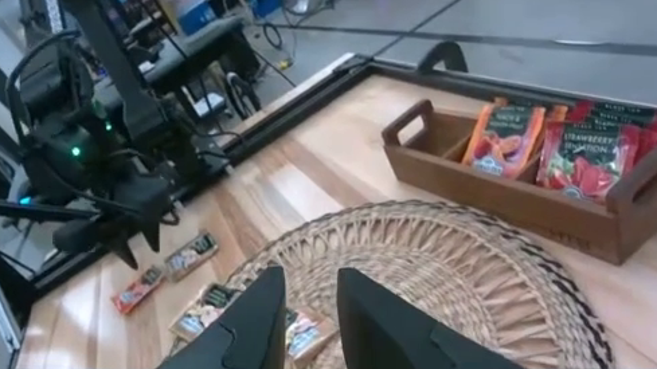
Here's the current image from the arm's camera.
Where would the orange tea sachet @ (507, 129) land, bottom or top, once the image is given a quarter-turn counterclockwise?
[1] top
[2] bottom
=> [1] top
Would rotating the camera to the right push the orange tea sachet @ (507, 129) further from the centre of view?
[1] no
[2] yes
=> [1] no
